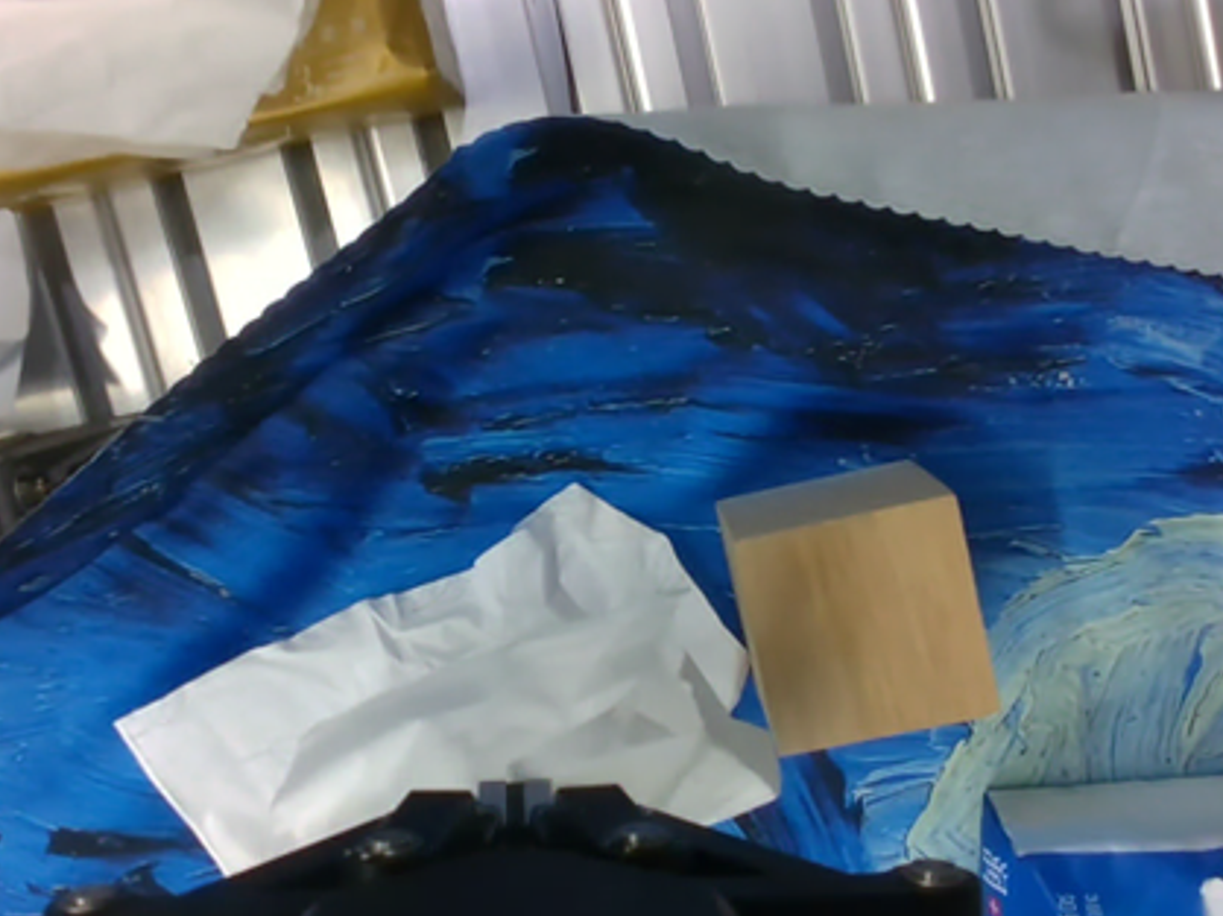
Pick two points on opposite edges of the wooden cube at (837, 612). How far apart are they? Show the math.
Actual span ≈ 6.1 cm
Opposite edges: (745, 632), (977, 582)
Span in pixels = √((977 − 745)² + (632 − 582)²) = 237 px
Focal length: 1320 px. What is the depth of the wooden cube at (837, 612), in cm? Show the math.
Depth = focal length × actual span ÷ span in pixels = 1320 × 6.1 ÷ 237 = 34.0 cm
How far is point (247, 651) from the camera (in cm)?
40.5
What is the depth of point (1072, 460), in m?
0.392
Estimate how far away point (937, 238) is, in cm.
38.6
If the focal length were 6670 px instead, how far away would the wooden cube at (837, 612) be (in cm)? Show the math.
Depth = focal length × actual span ÷ span in pixels = 6670 × 6.1 ÷ 237 = 171.7 cm
